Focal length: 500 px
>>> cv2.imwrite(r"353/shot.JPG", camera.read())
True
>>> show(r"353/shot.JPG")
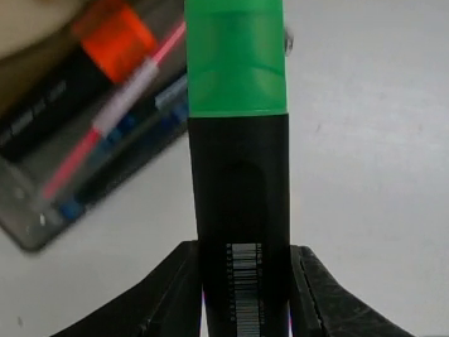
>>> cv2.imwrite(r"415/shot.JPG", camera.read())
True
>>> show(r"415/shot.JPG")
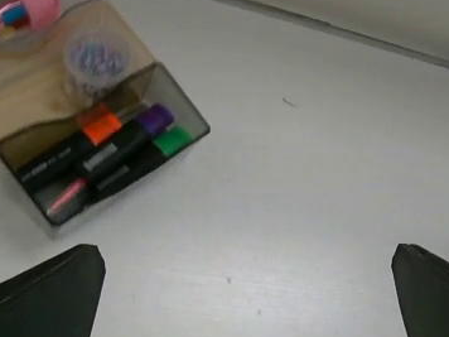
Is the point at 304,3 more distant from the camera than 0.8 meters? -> nope
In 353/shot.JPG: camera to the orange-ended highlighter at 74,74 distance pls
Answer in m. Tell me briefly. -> Estimated at 0.275 meters.
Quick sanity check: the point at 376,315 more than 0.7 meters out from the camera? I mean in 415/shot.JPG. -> nope
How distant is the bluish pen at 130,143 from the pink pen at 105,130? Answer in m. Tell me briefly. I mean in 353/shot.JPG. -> That's roughly 0.017 meters.
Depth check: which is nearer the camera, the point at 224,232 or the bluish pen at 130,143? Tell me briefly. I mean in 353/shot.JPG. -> Pretty sure it's the point at 224,232.
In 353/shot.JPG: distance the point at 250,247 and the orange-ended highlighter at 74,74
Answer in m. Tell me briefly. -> Around 0.183 meters, point to point.
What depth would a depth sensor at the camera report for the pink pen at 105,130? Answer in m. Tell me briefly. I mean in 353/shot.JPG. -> I'd say 0.277 meters.
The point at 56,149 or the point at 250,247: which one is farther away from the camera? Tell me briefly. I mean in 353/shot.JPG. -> The point at 56,149 is further away.
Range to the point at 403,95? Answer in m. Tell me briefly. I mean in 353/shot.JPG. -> 0.298 meters or so.
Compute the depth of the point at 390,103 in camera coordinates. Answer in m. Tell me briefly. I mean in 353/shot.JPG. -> Roughly 0.298 meters from the viewpoint.
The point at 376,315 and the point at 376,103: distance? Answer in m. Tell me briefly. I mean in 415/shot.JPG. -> It's about 0.265 meters.
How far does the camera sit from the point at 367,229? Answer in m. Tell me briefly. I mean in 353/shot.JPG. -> That's 0.296 meters.
